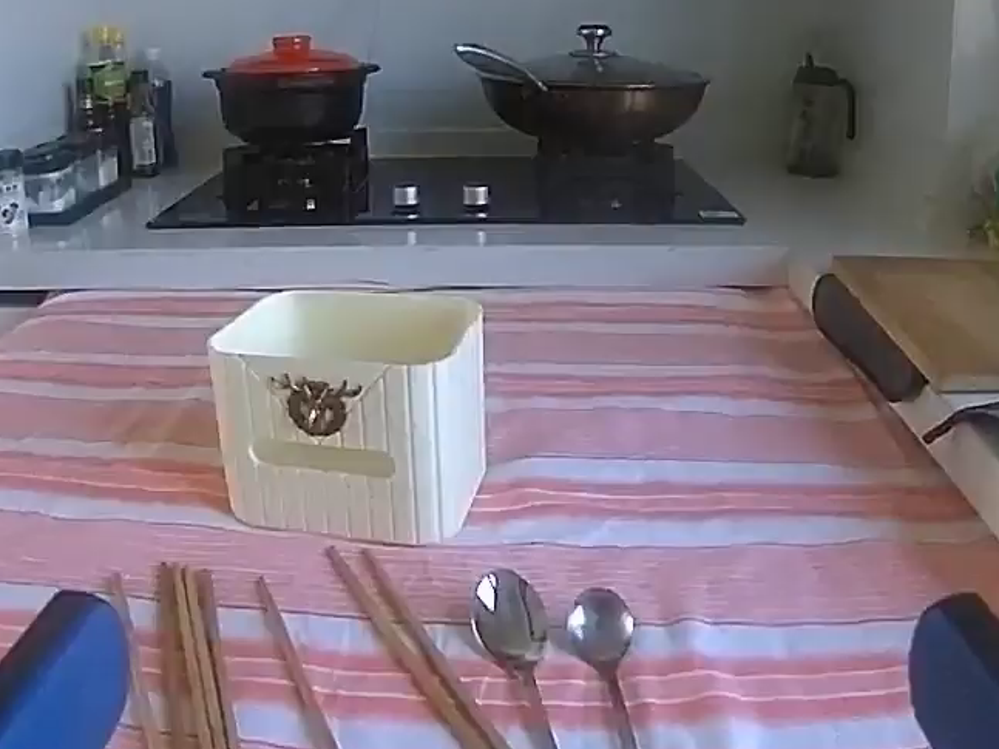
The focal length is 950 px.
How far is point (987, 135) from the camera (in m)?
1.070
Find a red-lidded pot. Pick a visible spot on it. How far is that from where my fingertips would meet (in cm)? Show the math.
Where the fingertips would meet: pixel (523, 575), depth ≈ 12.9 cm
Red-lidded pot: pixel (303, 93), depth ≈ 123.8 cm
Forward = object depth - fingertip depth = 123.8 - 12.9 = 110.9 cm
Right of the fingertips ≈ -28.7 cm
Down from the fingertips ≈ -33.5 cm
Total distance = sqrt(forward^2 + right^2 + down^2) = sqrt(110.9^2 + (-28.7)^2 + (-33.5)^2) = 119.4 cm
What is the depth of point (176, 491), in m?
0.641
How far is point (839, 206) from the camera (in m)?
1.251
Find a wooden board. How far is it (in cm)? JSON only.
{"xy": [981, 323], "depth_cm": 75.1}
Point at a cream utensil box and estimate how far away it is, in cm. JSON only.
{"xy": [346, 400], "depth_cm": 56.0}
